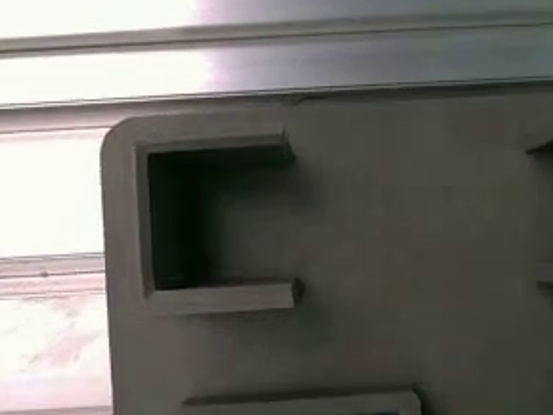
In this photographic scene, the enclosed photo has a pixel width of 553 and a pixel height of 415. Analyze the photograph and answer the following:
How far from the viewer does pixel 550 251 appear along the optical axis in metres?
0.190

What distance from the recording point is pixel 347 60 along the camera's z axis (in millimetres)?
200

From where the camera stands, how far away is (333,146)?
19.4cm

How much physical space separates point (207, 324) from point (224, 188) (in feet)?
0.113

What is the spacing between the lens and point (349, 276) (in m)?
0.191

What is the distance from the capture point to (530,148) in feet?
0.616

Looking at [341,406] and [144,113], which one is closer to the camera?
[341,406]

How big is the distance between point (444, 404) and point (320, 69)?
9.2 centimetres

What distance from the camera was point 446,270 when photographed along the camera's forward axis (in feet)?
0.625

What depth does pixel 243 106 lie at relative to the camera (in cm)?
20.1

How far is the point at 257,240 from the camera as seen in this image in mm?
193

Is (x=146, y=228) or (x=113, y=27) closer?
(x=146, y=228)

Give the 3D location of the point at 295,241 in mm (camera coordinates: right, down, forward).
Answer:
(5, 9, 192)

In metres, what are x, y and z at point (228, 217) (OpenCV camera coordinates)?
(-0.012, 0.002, 0.193)

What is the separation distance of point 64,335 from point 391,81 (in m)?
0.108

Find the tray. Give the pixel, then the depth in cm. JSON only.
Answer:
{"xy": [473, 329], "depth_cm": 19.0}

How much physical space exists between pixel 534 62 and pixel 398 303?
0.074 meters

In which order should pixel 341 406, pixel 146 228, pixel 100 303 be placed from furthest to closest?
pixel 100 303, pixel 341 406, pixel 146 228
